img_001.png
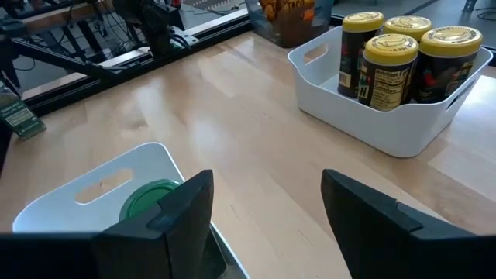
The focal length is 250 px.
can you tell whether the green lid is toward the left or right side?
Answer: left
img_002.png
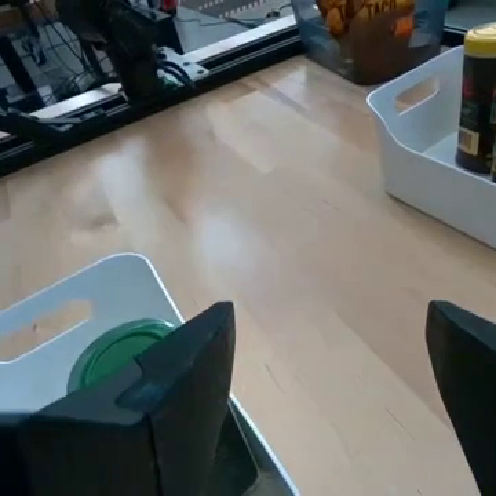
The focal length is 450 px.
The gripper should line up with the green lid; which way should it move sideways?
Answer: left
